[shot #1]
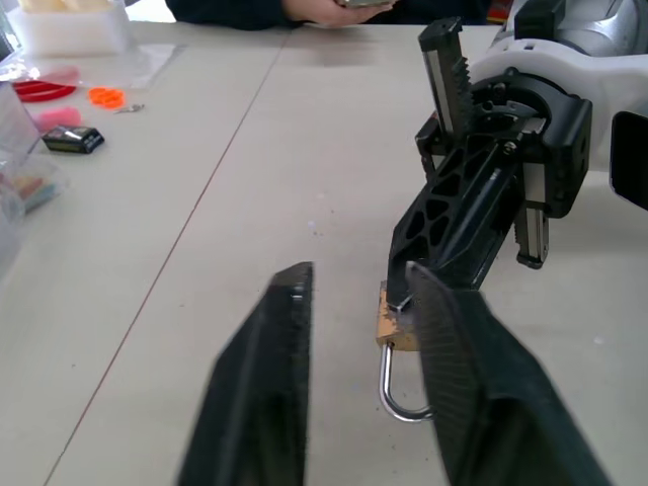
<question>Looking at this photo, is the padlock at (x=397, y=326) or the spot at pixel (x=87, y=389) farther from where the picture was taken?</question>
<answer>The spot at pixel (x=87, y=389)</answer>
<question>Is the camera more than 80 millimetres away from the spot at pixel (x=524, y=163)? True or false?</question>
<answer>True</answer>
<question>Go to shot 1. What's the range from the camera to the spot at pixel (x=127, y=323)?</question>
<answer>242 millimetres</answer>
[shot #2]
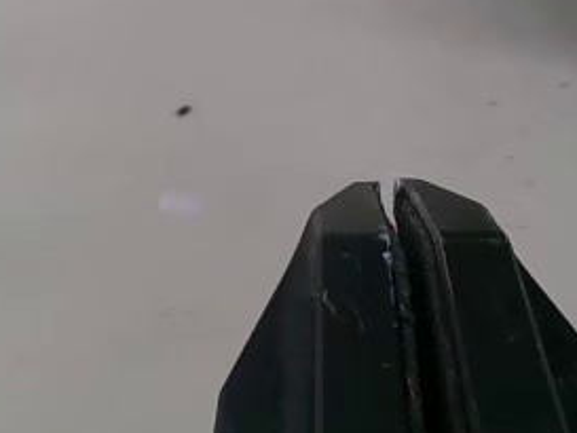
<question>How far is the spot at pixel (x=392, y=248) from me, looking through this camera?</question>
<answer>79 millimetres</answer>
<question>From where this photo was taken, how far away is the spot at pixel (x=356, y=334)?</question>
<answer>69 millimetres</answer>
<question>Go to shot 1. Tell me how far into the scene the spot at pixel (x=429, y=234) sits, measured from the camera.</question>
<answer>124 millimetres</answer>
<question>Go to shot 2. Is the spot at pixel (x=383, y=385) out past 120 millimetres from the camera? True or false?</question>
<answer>False</answer>
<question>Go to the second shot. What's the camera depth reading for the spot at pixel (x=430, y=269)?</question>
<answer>74 millimetres</answer>
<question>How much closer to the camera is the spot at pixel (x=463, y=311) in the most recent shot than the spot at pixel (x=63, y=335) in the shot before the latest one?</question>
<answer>165 millimetres</answer>
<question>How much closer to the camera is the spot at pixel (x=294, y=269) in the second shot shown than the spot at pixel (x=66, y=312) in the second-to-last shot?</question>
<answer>170 millimetres</answer>
